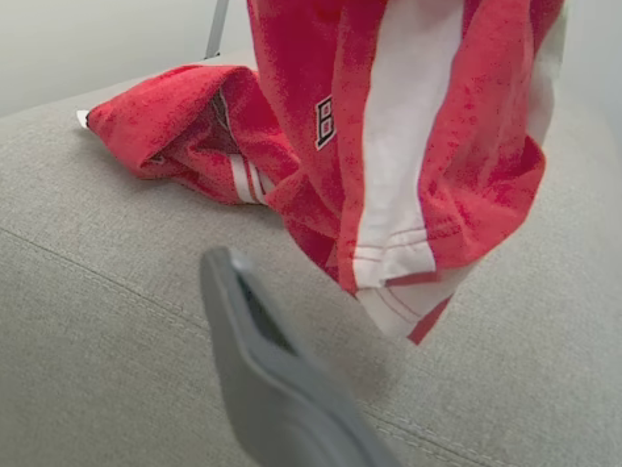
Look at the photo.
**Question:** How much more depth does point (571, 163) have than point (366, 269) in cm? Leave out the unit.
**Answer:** 50.6

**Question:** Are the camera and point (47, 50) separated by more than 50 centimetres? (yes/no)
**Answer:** yes

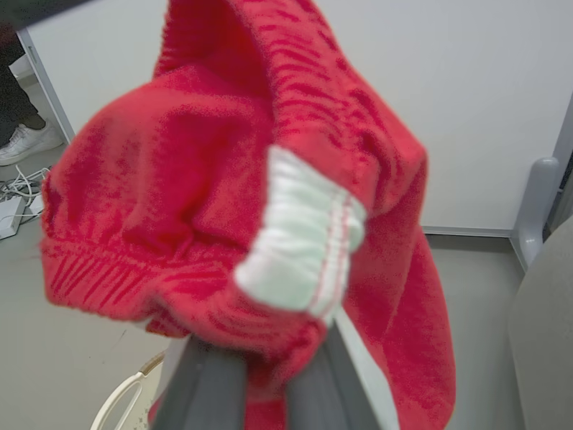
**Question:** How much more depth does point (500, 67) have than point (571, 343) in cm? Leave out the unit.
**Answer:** 20.6

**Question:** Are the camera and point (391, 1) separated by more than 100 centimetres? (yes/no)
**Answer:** no

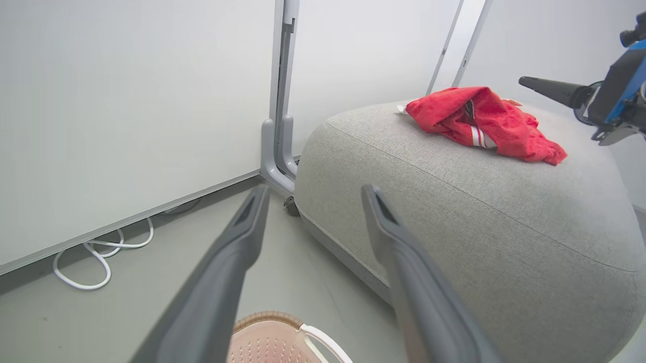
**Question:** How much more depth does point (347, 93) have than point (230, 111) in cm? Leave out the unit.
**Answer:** 32.6

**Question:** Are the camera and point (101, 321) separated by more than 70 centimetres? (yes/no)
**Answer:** no

